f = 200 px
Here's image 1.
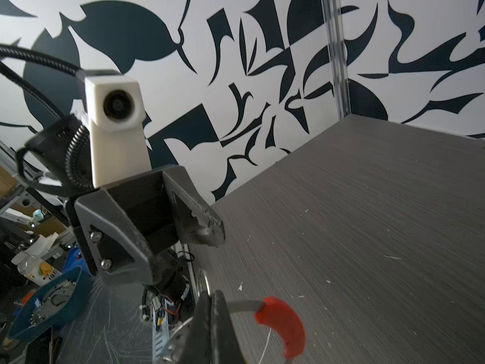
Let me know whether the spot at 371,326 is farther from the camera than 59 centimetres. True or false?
False.
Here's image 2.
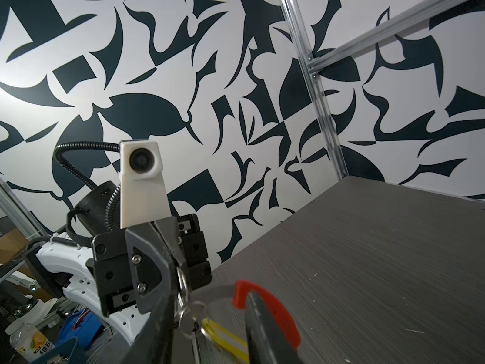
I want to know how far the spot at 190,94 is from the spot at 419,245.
About 68.9 centimetres.
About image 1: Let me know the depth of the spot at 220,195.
About 81.6 centimetres.
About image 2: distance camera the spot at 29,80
About 47.7 centimetres.
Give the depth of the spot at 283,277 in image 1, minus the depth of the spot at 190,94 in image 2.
-19.5 centimetres.
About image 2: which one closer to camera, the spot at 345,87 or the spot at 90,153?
The spot at 90,153.
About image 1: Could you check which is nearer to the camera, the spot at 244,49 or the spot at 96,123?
The spot at 96,123.
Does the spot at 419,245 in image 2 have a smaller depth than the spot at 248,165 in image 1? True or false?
True.
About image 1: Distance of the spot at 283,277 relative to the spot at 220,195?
About 43.1 centimetres.
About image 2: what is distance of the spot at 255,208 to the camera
About 81.1 centimetres.
